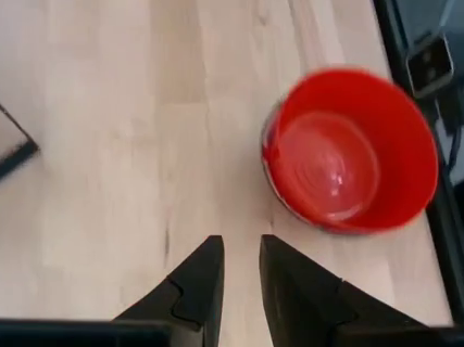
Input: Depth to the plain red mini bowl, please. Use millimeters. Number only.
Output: 288
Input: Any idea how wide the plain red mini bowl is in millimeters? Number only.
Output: 117
